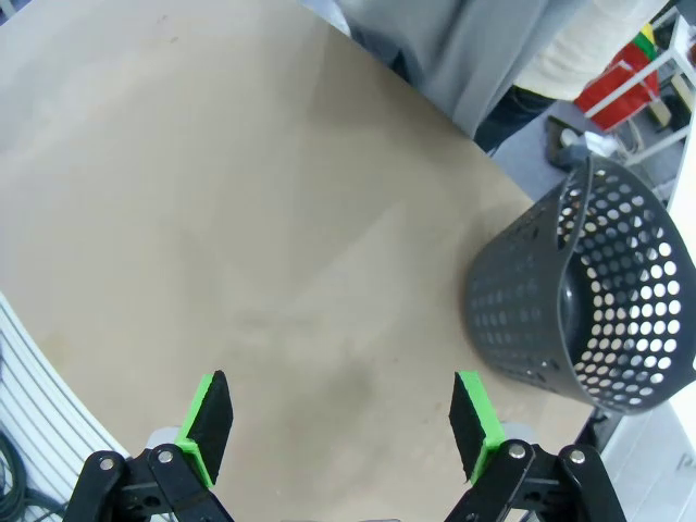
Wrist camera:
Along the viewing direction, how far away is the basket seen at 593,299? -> 48.8 cm.
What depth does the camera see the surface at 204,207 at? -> 43.5 cm.
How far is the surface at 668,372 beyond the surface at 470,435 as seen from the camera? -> 22.6 cm.
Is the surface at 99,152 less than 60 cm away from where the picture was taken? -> Yes.
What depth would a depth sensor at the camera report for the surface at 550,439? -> 47.5 cm.
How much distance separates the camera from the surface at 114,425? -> 37.2 cm.
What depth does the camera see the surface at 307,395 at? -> 42.5 cm.
